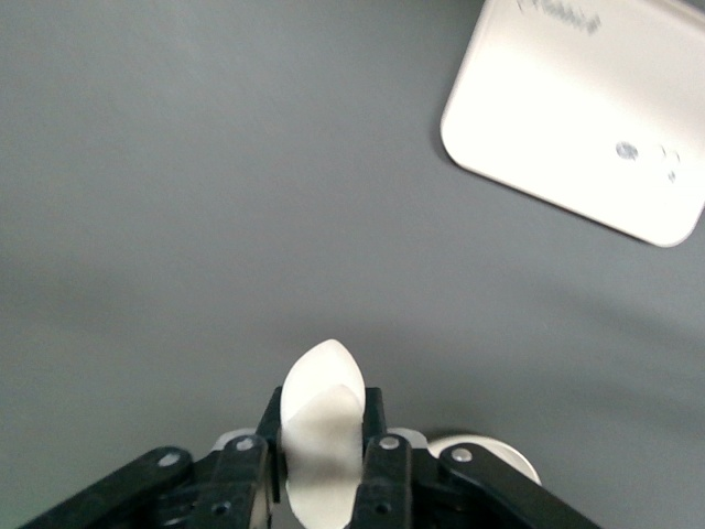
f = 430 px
i need the depth for the bun at column 321, row 423
Answer in a sentence.
Answer:
The bun at column 321, row 423 has a depth from the camera of 5 inches.
Pick the farther one: the spot at column 674, row 467 or the tray at column 578, row 116. Answer in a sentence.
Answer:
Comparing the spot at column 674, row 467 with the tray at column 578, row 116, the object at greater depth is the spot at column 674, row 467.
Need depth of the spot at column 130, row 127 from the camera. Answer in a sentence.
Answer:
Seen from the camera, the spot at column 130, row 127 lies at a depth of 15 inches.
